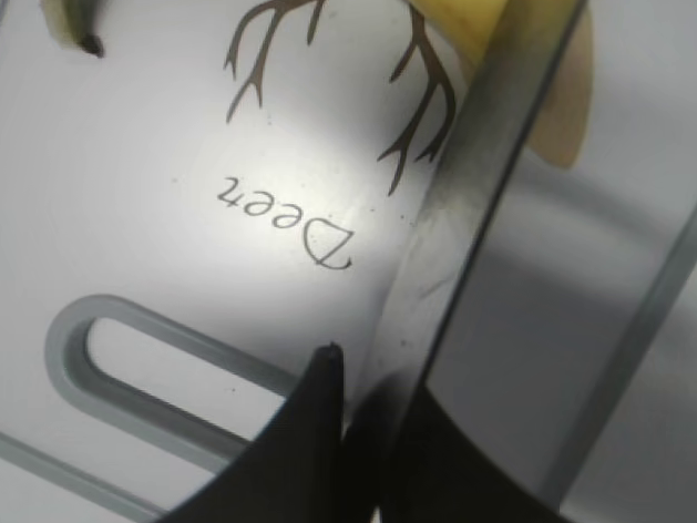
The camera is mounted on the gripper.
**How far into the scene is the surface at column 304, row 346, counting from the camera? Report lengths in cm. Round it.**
17 centimeters

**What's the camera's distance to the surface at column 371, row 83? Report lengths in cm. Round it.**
16 centimeters

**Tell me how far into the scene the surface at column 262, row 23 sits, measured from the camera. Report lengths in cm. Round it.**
16 centimeters

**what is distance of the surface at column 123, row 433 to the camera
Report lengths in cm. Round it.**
19 centimeters

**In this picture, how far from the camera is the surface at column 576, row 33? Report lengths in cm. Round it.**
15 centimeters

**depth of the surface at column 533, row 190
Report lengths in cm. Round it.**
16 centimeters

